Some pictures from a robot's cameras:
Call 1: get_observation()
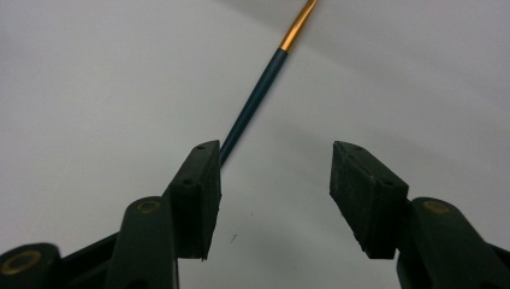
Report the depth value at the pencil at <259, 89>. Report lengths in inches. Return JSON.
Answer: {"answer_in": 6.1}
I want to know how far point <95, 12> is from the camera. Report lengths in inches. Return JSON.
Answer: {"answer_in": 6.5}
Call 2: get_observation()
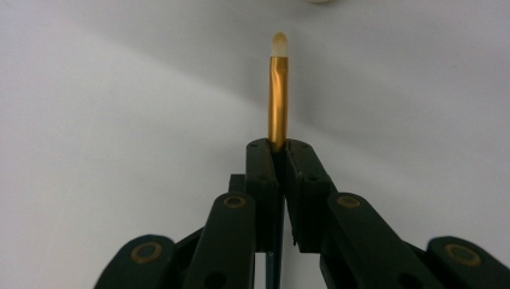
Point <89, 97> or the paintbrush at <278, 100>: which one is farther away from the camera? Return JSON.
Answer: {"answer": "point <89, 97>"}
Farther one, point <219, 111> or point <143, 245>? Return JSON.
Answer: {"answer": "point <219, 111>"}
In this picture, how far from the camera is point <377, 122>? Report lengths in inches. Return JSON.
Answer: {"answer_in": 4.4}
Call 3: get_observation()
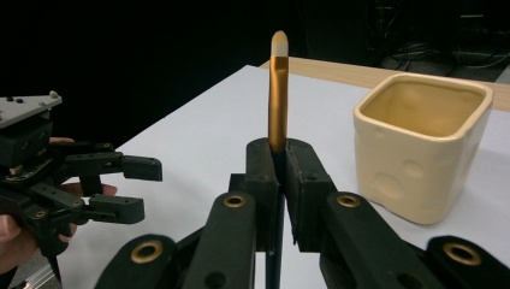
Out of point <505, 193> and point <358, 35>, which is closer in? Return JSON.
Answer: {"answer": "point <505, 193>"}
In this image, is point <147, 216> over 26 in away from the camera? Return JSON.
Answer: {"answer": false}
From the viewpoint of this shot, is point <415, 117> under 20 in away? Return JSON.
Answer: {"answer": true}
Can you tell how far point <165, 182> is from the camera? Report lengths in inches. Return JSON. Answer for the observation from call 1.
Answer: {"answer_in": 6.4}
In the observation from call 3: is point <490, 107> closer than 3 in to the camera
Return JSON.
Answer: {"answer": false}
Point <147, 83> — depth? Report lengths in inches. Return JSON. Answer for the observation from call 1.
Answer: {"answer_in": 6.4}
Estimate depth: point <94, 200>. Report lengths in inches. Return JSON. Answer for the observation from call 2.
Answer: {"answer_in": 5.0}
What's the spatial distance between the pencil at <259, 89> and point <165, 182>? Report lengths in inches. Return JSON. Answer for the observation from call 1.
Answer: {"answer_in": 3.2}
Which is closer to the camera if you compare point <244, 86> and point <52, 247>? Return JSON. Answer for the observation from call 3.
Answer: {"answer": "point <52, 247>"}
